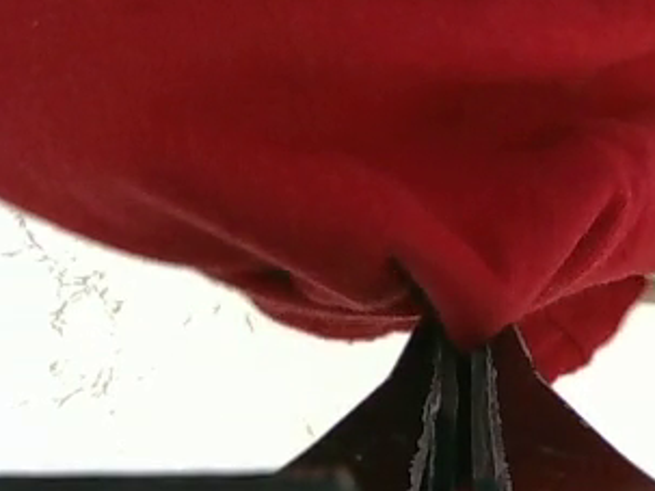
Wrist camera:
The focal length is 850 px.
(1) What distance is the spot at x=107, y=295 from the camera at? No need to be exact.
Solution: 31 cm
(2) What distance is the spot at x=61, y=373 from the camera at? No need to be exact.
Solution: 30 cm
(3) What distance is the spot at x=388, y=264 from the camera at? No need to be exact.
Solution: 12 cm
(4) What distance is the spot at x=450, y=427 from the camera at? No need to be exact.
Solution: 9 cm
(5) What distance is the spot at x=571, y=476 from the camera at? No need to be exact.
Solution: 7 cm
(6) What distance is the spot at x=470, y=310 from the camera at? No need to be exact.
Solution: 12 cm
